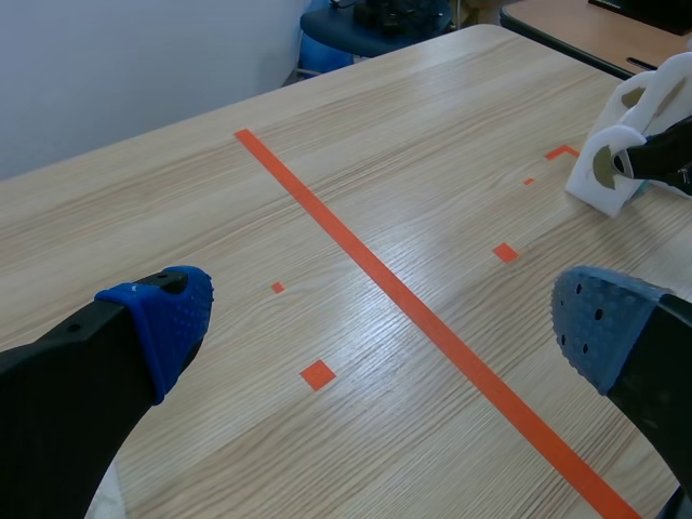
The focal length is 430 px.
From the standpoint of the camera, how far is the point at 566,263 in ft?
1.327

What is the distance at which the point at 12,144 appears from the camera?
1015 millimetres

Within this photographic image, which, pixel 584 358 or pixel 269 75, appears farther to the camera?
pixel 269 75

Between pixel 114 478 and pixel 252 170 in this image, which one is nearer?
pixel 114 478

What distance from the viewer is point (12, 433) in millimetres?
60

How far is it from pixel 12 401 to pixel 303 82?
618mm

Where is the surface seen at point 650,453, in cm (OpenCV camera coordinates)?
(21.0, 13.0, 29.5)

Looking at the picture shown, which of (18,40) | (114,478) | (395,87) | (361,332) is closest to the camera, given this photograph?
(114,478)

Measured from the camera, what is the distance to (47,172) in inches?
18.28

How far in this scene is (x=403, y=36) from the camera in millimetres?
1489

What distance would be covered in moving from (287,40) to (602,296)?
1917mm

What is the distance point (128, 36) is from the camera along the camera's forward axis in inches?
44.67

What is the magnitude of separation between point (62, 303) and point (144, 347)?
1.107 ft

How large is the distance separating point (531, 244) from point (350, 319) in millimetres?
200

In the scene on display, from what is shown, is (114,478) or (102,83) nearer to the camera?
(114,478)

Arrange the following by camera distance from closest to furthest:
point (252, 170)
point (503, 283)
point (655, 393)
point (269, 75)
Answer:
point (655, 393), point (503, 283), point (252, 170), point (269, 75)

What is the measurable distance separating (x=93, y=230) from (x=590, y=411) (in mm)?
464

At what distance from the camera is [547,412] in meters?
0.311

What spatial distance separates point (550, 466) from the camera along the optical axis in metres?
0.287

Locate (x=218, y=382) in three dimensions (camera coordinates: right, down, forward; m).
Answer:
(-0.099, 0.086, 0.319)

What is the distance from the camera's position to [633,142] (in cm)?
40.4

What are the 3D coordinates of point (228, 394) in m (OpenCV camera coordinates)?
(-0.090, 0.093, 0.313)
